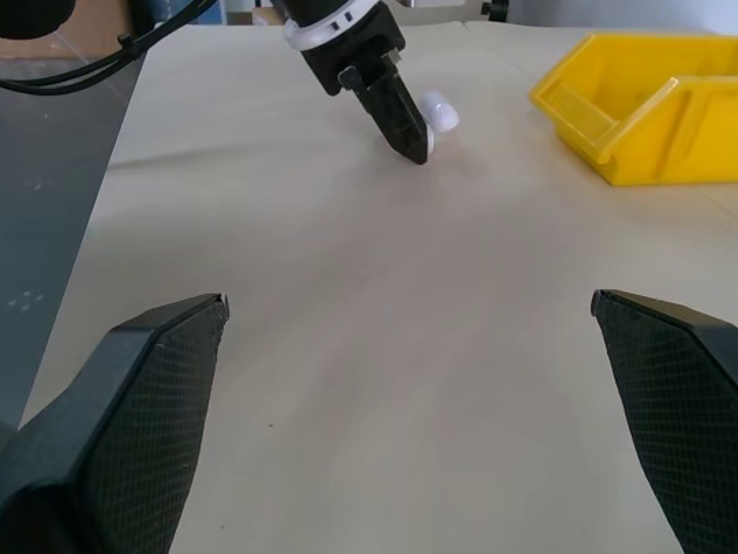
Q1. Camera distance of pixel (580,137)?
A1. 403 mm

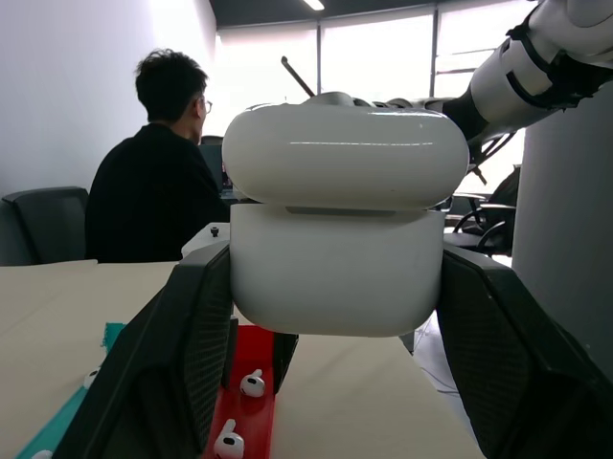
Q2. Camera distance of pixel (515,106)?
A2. 321 mm

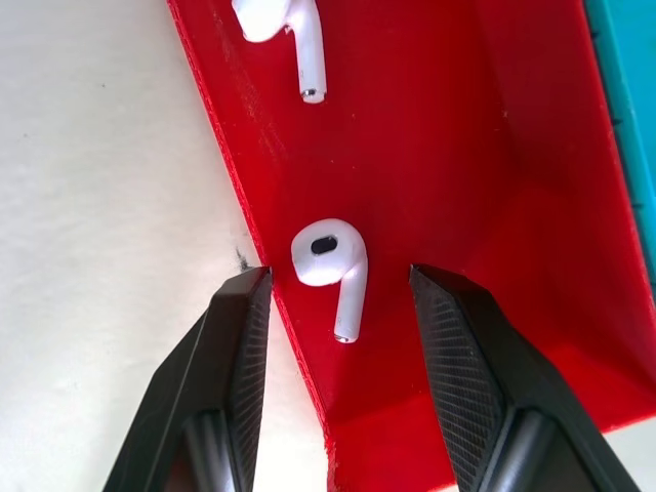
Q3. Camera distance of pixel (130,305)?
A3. 127 mm

